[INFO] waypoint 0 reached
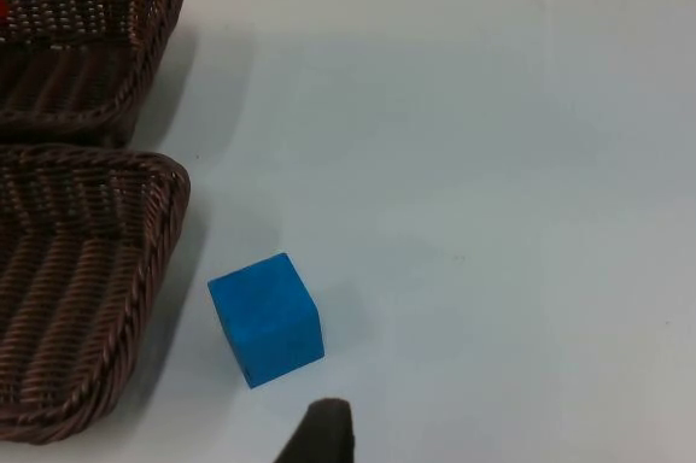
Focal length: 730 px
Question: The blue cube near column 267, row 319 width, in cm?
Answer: Approximately 5.2 cm.

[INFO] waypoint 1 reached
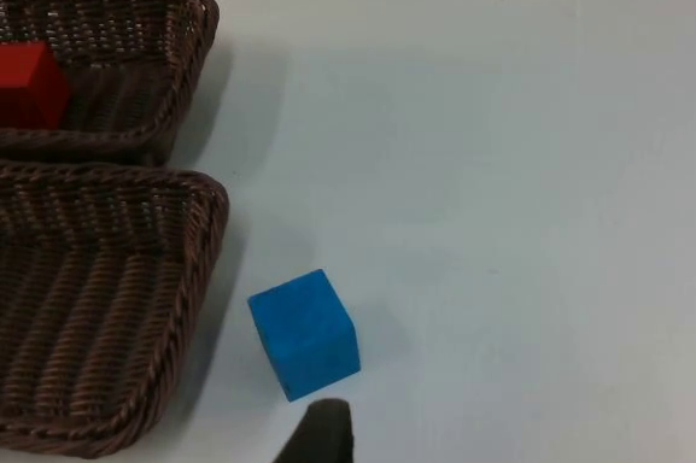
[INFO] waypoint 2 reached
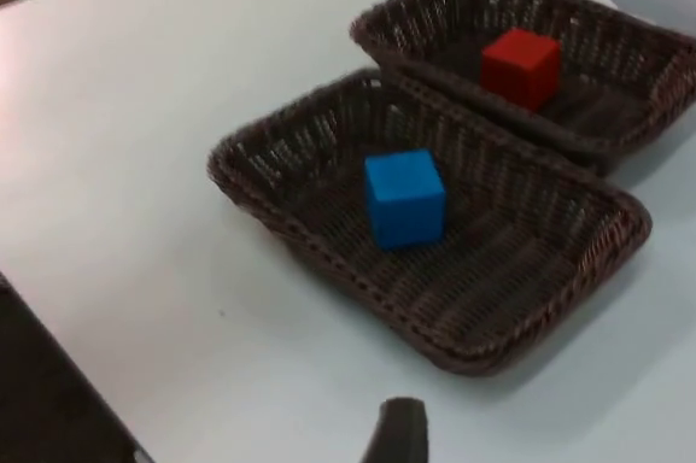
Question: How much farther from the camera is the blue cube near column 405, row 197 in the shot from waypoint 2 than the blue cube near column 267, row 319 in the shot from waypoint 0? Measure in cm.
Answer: 10.6 cm.

